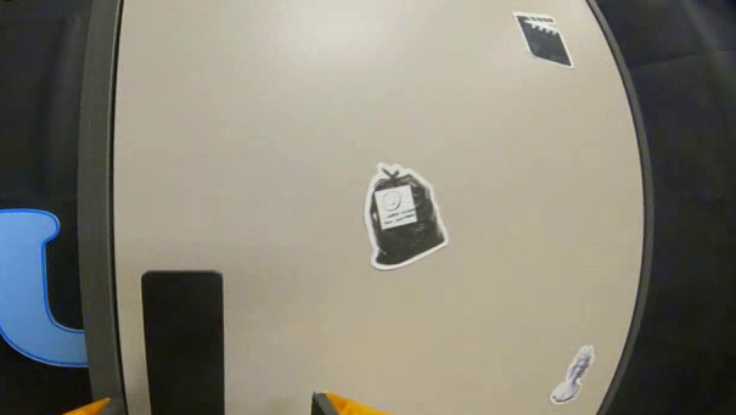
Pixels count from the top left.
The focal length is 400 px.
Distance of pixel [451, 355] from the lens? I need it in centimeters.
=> 20.4 centimeters
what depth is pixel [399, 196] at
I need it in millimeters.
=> 197 millimeters
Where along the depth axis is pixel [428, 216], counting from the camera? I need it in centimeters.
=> 20.2 centimeters
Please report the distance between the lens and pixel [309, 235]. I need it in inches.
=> 7.0 inches
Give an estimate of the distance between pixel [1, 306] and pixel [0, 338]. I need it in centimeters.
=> 6.5 centimeters
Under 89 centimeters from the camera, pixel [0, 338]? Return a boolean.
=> true
